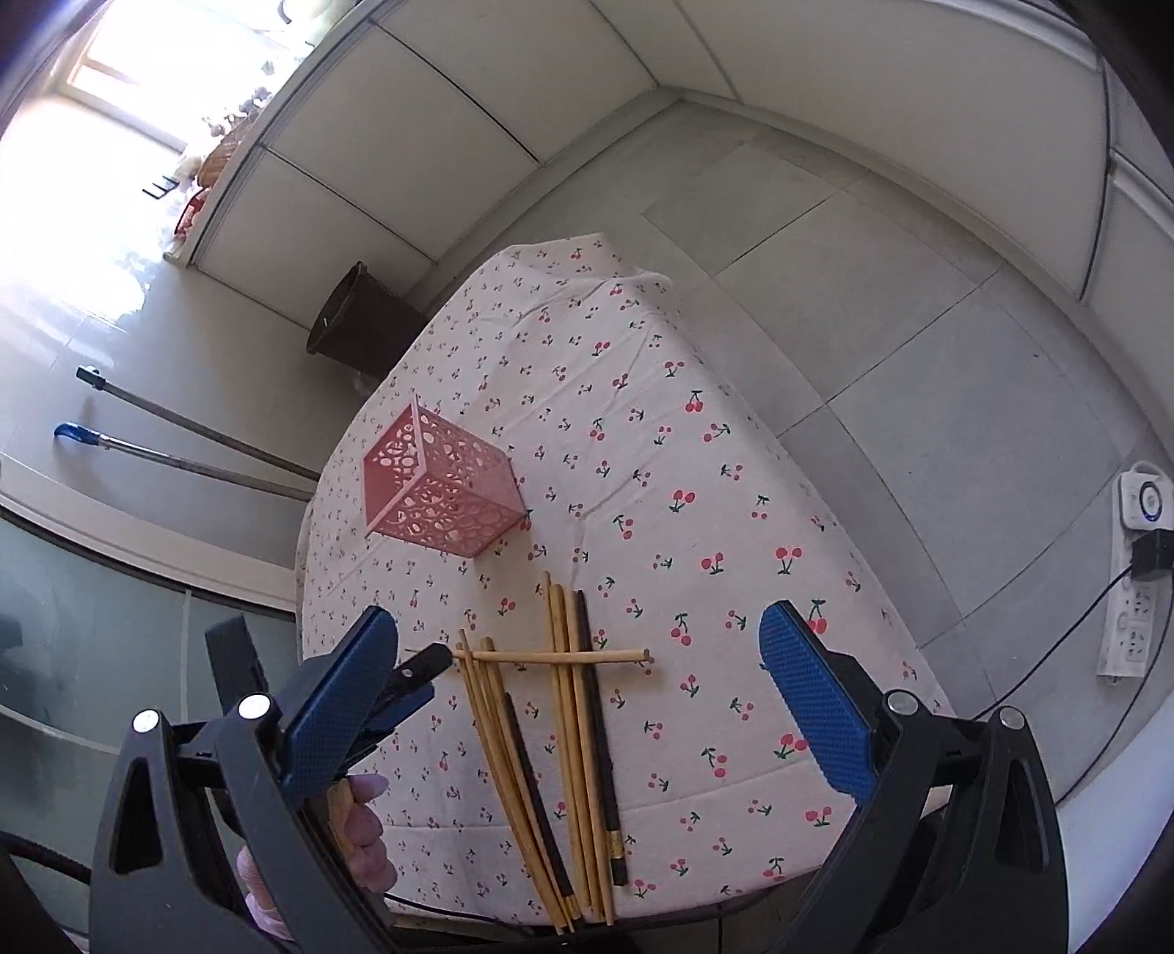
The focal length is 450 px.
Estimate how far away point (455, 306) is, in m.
0.53
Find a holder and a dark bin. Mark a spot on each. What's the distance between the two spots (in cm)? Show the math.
Holder: pixel (434, 485), depth ~ 28.1 cm
Dark bin: pixel (360, 323), depth ~ 91.7 cm
Offset in the image plane ~ 55.8 cm
Depth offset = 91.7 - 28.1 = 63.6 cm
Distance = sqrt(offset in the image plane**2 + depth offset**2) = sqrt(55.8**2 + 63.6**2) = 84.6 cm
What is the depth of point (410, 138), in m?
0.80
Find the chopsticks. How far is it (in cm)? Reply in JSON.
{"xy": [573, 742], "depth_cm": 24.8}
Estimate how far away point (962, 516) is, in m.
0.34
